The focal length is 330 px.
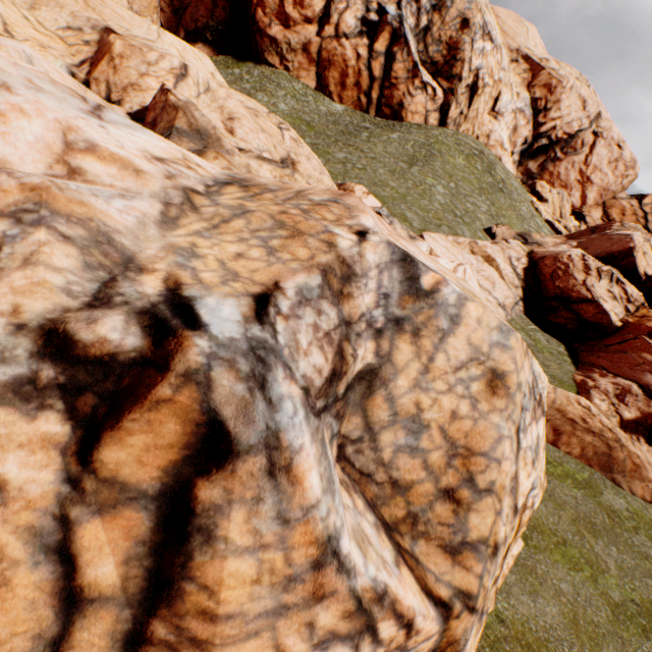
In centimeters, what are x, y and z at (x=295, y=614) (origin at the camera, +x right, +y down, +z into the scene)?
(-29, 277, 313)

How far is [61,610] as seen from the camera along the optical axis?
2809 mm

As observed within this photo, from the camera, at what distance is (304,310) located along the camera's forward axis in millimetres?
3838

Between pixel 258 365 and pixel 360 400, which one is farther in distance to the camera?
pixel 360 400

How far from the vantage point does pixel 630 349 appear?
1703 cm

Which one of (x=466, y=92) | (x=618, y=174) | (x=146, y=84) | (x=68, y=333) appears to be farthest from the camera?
(x=618, y=174)

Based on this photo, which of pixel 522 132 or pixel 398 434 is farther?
pixel 522 132

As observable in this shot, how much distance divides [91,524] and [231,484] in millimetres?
1329

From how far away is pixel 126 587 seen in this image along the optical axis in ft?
9.60

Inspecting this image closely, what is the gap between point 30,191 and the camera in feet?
10.4

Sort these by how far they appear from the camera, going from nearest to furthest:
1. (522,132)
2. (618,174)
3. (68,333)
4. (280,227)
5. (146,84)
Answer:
(68,333) < (280,227) < (146,84) < (522,132) < (618,174)

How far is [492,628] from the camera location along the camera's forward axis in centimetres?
736

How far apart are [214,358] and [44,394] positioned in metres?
1.43

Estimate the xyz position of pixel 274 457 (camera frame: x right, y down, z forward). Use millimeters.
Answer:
(-461, 1183, 2924)

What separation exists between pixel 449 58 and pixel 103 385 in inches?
1878

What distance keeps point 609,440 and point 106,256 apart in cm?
1620

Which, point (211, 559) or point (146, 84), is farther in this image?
point (146, 84)

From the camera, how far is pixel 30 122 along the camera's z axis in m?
3.73

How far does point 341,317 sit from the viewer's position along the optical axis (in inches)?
168

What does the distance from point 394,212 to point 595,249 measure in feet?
45.6

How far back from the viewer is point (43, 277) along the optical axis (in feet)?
9.59

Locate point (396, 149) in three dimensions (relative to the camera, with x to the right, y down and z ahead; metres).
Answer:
(6.63, -16.55, 30.53)

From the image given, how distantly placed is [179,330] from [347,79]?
41.9 metres
